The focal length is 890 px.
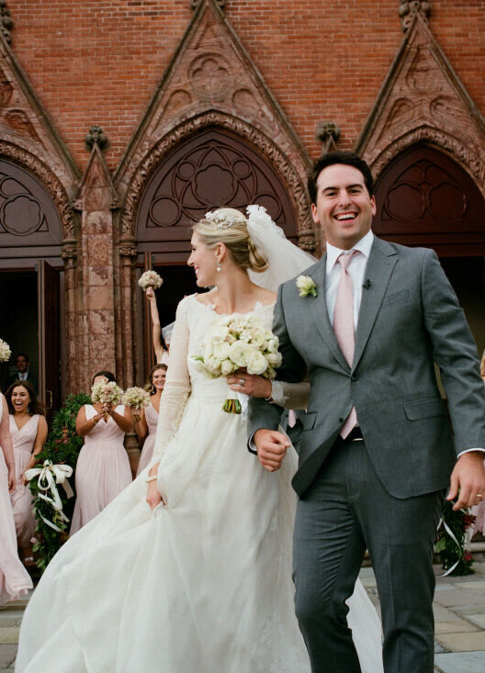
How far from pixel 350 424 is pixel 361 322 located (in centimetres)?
36

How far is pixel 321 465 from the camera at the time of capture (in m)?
3.09

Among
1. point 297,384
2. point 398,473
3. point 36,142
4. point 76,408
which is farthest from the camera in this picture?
point 36,142

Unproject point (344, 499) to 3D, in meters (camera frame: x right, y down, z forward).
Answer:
(0.35, 0.56, 3.09)

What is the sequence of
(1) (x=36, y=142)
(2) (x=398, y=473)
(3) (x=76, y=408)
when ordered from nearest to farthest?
(2) (x=398, y=473), (3) (x=76, y=408), (1) (x=36, y=142)

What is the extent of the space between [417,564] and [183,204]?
34.2 ft

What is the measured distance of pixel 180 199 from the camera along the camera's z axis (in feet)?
42.5

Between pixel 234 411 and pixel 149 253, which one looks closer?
pixel 234 411

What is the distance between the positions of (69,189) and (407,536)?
10.5 meters

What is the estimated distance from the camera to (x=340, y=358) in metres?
3.12

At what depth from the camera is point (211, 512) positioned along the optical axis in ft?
11.7

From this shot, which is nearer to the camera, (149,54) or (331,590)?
(331,590)

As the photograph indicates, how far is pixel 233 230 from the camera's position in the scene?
3915mm

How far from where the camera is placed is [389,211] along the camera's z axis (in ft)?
42.9

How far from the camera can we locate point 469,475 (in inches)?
113

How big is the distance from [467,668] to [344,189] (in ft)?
10.1

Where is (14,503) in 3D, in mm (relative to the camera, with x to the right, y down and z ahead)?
(-2245, 1641, 8754)

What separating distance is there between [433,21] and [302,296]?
11216 mm

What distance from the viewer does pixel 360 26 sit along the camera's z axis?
13114 millimetres

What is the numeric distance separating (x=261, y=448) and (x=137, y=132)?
10190 millimetres

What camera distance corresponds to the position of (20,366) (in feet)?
41.2

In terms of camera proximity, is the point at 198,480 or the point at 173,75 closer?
the point at 198,480

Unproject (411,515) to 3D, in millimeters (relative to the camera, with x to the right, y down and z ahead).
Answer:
(564, 595, 2991)
